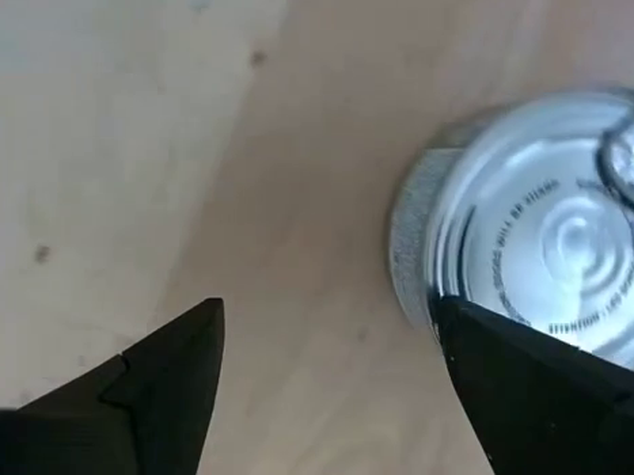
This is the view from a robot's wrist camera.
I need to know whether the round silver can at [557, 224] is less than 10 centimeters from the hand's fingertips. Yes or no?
yes
